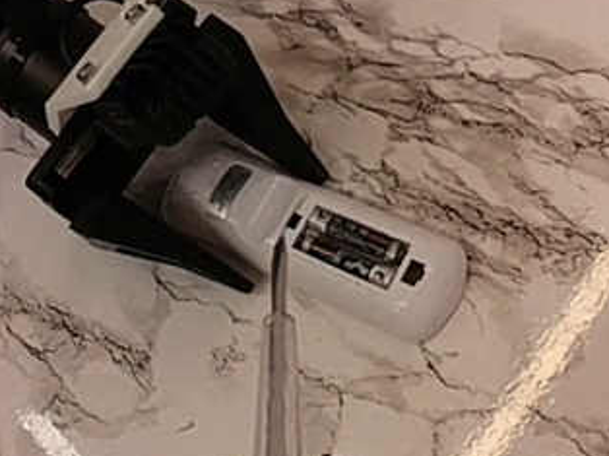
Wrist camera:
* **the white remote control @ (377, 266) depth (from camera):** 26.2 cm
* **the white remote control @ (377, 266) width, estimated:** 4.4 cm
